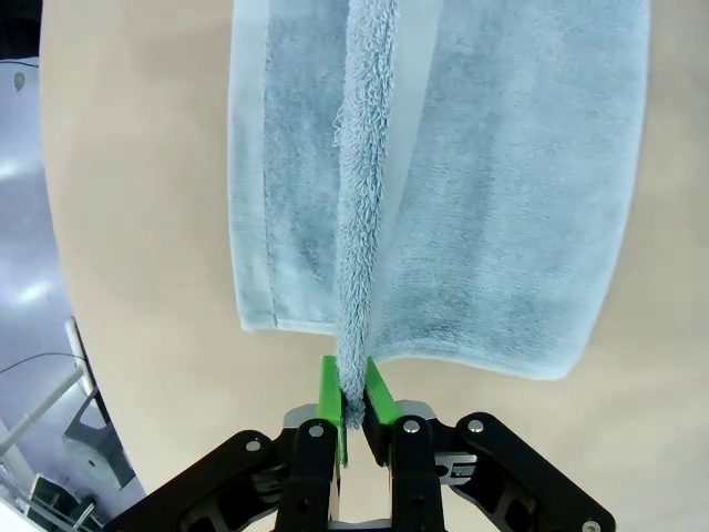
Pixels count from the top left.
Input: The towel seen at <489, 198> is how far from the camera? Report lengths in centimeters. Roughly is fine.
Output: 16 cm
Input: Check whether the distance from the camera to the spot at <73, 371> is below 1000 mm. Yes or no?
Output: no
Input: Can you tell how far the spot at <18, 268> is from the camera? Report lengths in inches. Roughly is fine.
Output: 58 in
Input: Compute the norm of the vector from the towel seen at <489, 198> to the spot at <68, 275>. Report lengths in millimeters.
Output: 252 mm
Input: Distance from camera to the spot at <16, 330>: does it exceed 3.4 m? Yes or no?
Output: no
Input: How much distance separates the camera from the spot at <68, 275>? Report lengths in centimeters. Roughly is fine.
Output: 22 cm
